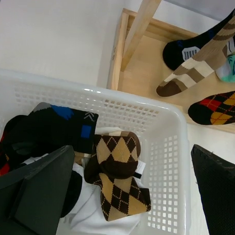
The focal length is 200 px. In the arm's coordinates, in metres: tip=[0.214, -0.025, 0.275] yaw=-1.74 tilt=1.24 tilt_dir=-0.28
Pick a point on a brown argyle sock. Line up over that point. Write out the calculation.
Brown argyle sock: at (116, 175)
Going straight down, the gripper lands at: (91, 178)
Error right in the image ≈ 0.044 m
Error up in the image ≈ 0.006 m
Image right, in the arm's axes = (cos(yaw), sin(yaw)) = (cos(-1.74), sin(-1.74)) = (-0.168, -0.986)
Image up, in the arm's axes = (-sin(yaw), cos(yaw)) = (0.986, -0.168)
Move = error right · image right + error up · image up = 0.044 · (-0.168, -0.986) + 0.006 · (0.986, -0.168) = (-0.001, -0.044) m
Goal = tip + move = (0.214, -0.025) + (-0.001, -0.044) = (0.213, -0.069) m
Distance to move = √((-0.001)² + (-0.044)²) = 0.044 m
Lined up already (within 0.02 m)? 0.044 ≥ 0.02, so no
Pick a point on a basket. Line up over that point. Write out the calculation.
Basket: at (168, 134)
Going straight down, the gripper lands at: (91, 178)
Error right in the image ≈ 0.132 m
Error up in the image ≈ 0.082 m
Image right, in the arm's axes = (cos(yaw), sin(yaw)) = (cos(-1.74), sin(-1.74)) = (-0.168, -0.986)
Image up, in the arm's axes = (-sin(yaw), cos(yaw)) = (0.986, -0.168)
Move = error right · image right + error up · image up = 0.132 · (-0.168, -0.986) + 0.082 · (0.986, -0.168) = (0.059, -0.144) m
Goal = tip + move = (0.214, -0.025) + (0.059, -0.144) = (0.273, -0.169) m
Distance to move = √(0.059² + (-0.144)²) = 0.156 m
Lined up already (within 0.02 m)? 0.156 ≥ 0.02, so no
